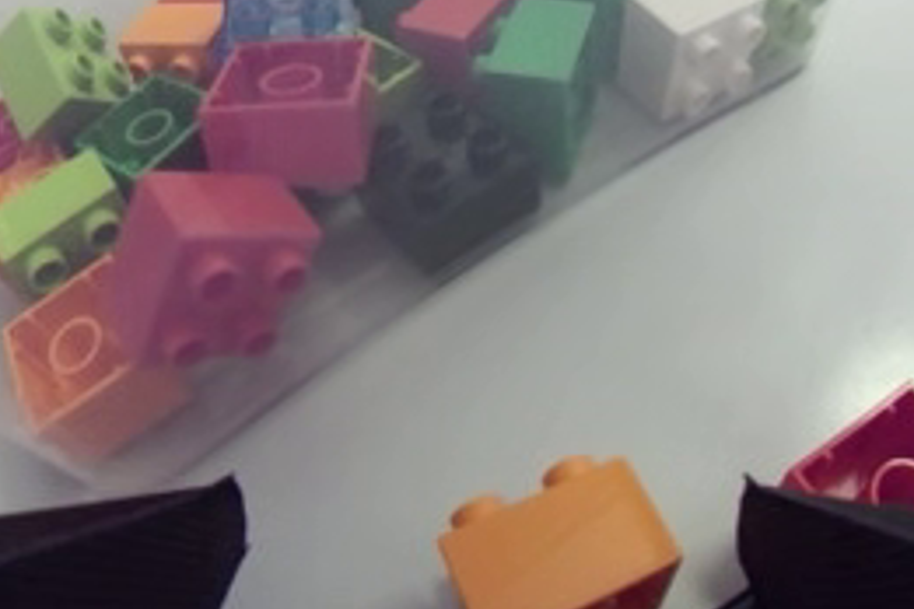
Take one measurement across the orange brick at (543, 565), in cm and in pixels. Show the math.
Real size ≈ 3.2 cm
Opposite edges: (458, 605), (655, 514)
Size in the image = √((655 - 458)² + (605 - 514)²) = 217 px
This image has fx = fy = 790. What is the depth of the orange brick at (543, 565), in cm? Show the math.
Depth = focal length · real size / size in the image = 790 · 3.2 / 217 = 11.6 cm
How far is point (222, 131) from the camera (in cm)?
10.6
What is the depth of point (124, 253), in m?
0.109
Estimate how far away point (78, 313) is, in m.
0.111
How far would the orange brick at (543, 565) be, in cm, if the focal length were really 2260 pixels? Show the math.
Depth = focal length · real size / size in the image = 2260 · 3.2 / 217 = 33.3 cm
